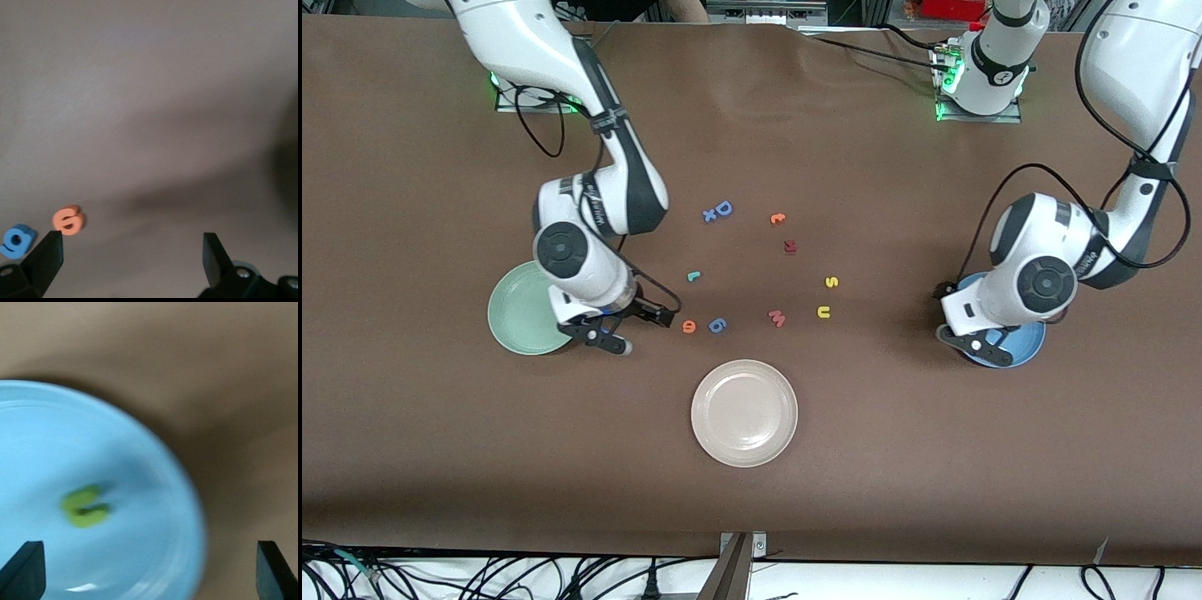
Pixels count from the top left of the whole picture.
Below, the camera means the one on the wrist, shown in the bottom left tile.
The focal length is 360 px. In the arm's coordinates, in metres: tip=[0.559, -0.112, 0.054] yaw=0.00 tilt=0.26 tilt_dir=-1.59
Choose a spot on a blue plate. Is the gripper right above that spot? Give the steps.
Blue plate: at (154, 455)
Spot straight below the gripper: (157, 489)
Offset right in the image ≈ 0.000 m
Offset up in the image ≈ 0.025 m
Image right, in the arm's axes = (cos(yaw), sin(yaw)) = (cos(0.00), sin(0.00)) = (1.000, 0.000)
Image up, in the arm's axes = (-sin(yaw), cos(yaw)) = (0.000, 1.000)
Move = offset right * image right + offset up * image up = 0.000 * (1.000, 0.000) + 0.025 * (0.000, 1.000) = (0.000, 0.025) m
Goal = tip + move = (0.559, -0.112) + (0.000, 0.025) = (0.559, -0.087) m
Length of the move = sqrt(0.000^2 + 0.025^2) = 0.025 m
Lined up (within 0.02 m)? 0.025 >= 0.02, so no
